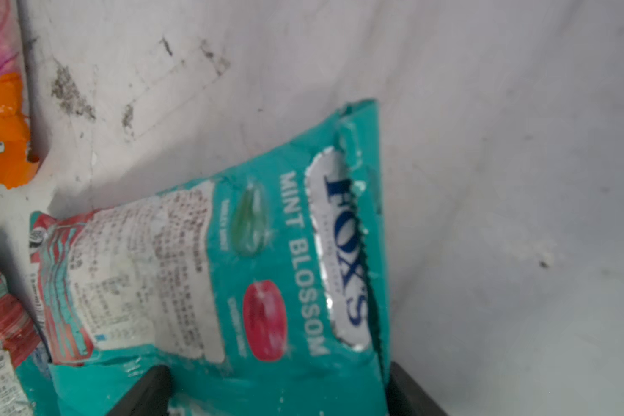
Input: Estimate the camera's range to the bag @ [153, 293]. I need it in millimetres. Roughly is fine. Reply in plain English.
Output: 83 mm from the camera.
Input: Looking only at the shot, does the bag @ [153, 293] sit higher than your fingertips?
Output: Yes.
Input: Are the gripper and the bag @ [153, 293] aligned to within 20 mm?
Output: no
